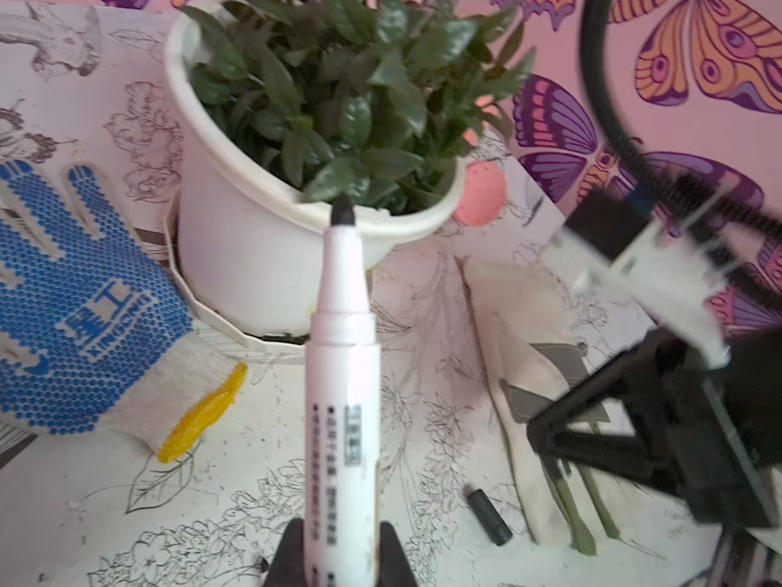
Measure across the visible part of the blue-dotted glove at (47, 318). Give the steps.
True size ≈ 16.8 cm
Edges: (12, 420), (99, 174)
Size in the image = √((99 − 12)² + (420 − 174)²) = 261 px
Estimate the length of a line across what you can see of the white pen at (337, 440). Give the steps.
True size ≈ 1.2 cm
Edges: (306, 440), (379, 440)
Size in the image = 379 − 306 = 73 px
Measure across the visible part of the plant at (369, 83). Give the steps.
True size ≈ 16.1 cm
Edges: (191, 83), (522, 83)
Size in the image = 522 − 191 = 331 px
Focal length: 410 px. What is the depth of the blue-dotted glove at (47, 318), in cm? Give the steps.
Distance = focal length × true size / size in the image = 410 × 16.8 / 261 = 26.4 cm
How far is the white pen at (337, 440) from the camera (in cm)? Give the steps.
Distance = focal length × true size / size in the image = 410 × 1.2 / 73 = 6.7 cm
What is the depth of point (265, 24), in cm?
18.4
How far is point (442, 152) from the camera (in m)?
0.216
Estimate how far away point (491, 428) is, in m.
0.341
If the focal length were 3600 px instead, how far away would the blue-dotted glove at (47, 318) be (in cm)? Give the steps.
Distance = focal length × true size / size in the image = 3600 × 16.8 / 261 = 231.7 cm
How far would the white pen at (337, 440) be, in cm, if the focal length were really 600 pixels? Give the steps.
Distance = focal length × true size / size in the image = 600 × 1.2 / 73 = 9.9 cm
